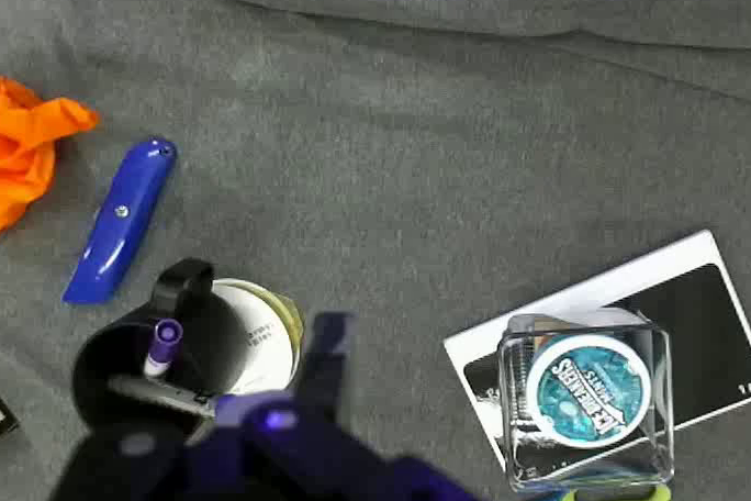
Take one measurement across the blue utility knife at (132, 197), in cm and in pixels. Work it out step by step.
True span ≈ 13.4 cm
Opposite edges: (87, 305), (157, 139)
Span in the image = sqrt((157 - 87)^2 + (305 - 139)^2) = 180 px
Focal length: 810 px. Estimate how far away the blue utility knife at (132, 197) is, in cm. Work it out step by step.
Depth = focal length * true span / span in the image = 810 * 13.4 / 180 = 60.3 cm
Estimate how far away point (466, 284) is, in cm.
57.4
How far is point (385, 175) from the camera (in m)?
0.56
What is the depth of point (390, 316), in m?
0.58
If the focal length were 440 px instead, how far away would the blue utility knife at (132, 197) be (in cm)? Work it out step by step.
Depth = focal length * true span / span in the image = 440 * 13.4 / 180 = 32.8 cm
